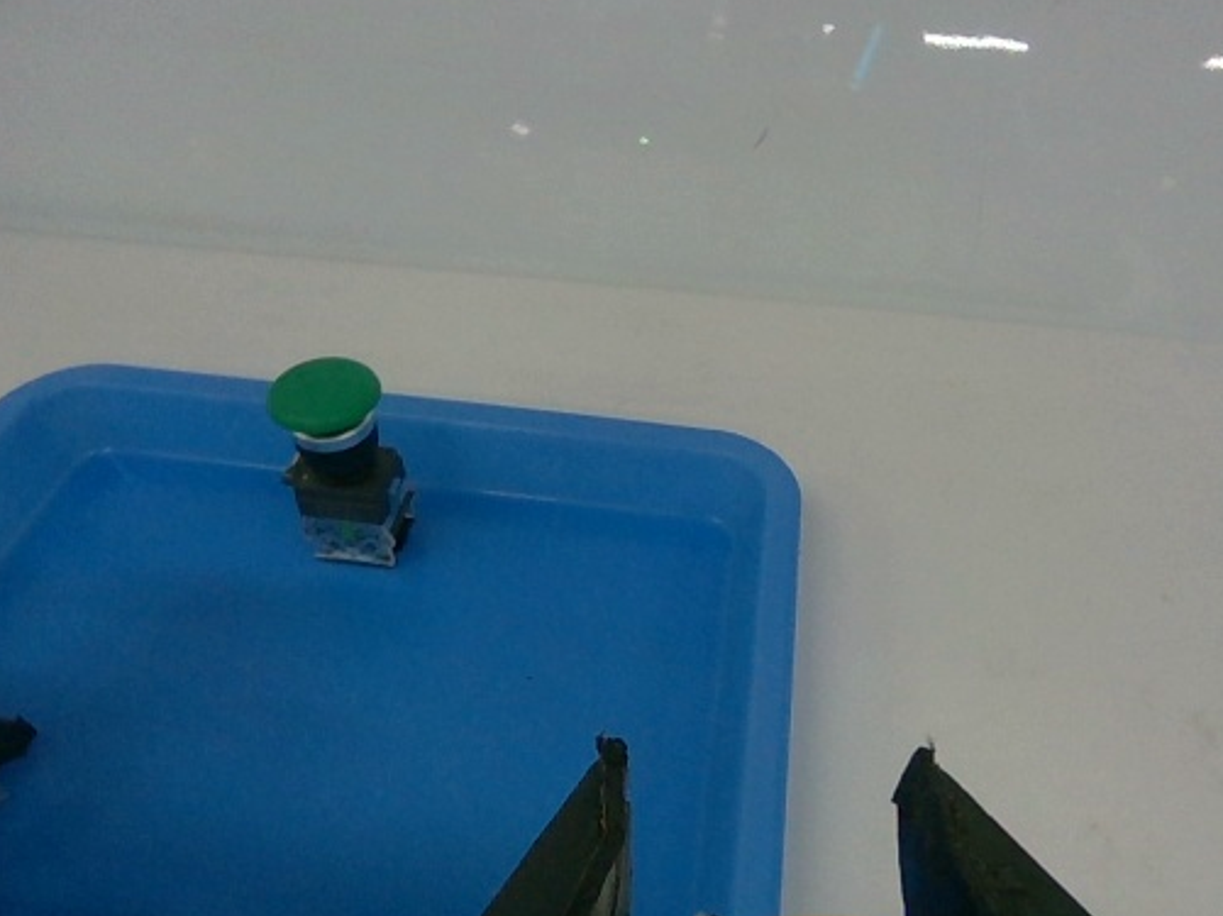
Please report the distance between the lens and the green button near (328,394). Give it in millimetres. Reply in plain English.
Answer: The z-distance from the camera to the green button near (328,394) is 335 millimetres.
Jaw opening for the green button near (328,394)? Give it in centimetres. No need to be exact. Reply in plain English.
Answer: Measured across, the green button near (328,394) comes to 4 centimetres.
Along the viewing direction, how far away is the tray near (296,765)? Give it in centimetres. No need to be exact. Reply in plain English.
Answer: The distance between the lens and the tray near (296,765) is 32 centimetres.
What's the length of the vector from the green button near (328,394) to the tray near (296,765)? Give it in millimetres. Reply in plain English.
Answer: The green button near (328,394) and the tray near (296,765) sit about 126 millimetres from each other.
